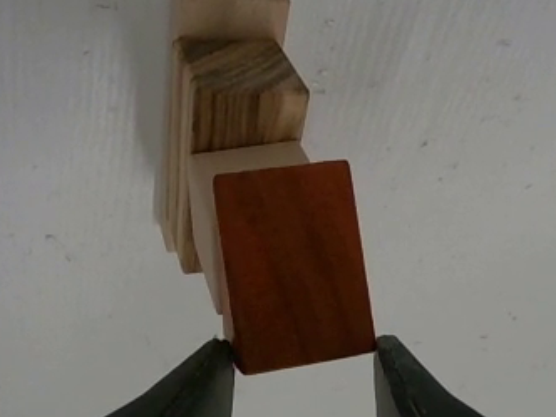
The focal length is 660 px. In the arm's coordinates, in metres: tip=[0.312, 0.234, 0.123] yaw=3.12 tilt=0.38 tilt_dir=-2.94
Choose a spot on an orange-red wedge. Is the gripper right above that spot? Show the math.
Orange-red wedge: pixel (290, 262)
Where the gripper would land: (200, 127)
Gap right in the picture ≈ 0.001 m
Gap up in the picture ≈ 0.023 m, after correcting for the viewing angle (in raw pixels, the point is below the landing spot)
Picture right, in the arm's axes = (cos(yaw), sin(yaw)) = (cos(3.12), sin(3.12)) = (-1.000, 0.022)
Picture up, in the arm's axes = (-sin(yaw), cos(yaw)) = (-0.022, -1.000)
Move = gap right × picture right + gap up × picture up = 0.001 × (-1.000, 0.022) + 0.023 × (-0.022, -1.000) = (-0.002, -0.023) m
Goal = tip + move = (0.312, 0.234) + (-0.002, -0.023) = (0.310, 0.211) m
Distance to move = √((-0.002)² + (-0.023)²) = 0.023 m
Lined up (within 0.02 m)? 0.023 ≥ 0.02, so no
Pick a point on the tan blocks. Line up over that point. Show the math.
Tan blocks: pixel (236, 77)
Where the gripper would land: (200, 127)
Gap right in the picture ≈ 0.006 m
Gap up in the picture ≈ 0.036 m
Picture right, in the arm's axes = (cos(yaw), sin(yaw)) = (cos(3.12), sin(3.12)) = (-1.000, 0.022)
Picture up, in the arm's axes = (-sin(yaw), cos(yaw)) = (-0.022, -1.000)
Move = gap right × picture right + gap up × picture up = 0.006 × (-1.000, 0.022) + 0.036 × (-0.022, -1.000) = (-0.007, -0.036) m
Goal = tip + move = (0.312, 0.234) + (-0.007, -0.036) = (0.305, 0.198) m
Distance to move = √((-0.007)² + (-0.036)²) = 0.037 m
Already lined up (within 0.02 m)? 0.037 ≥ 0.02, so no
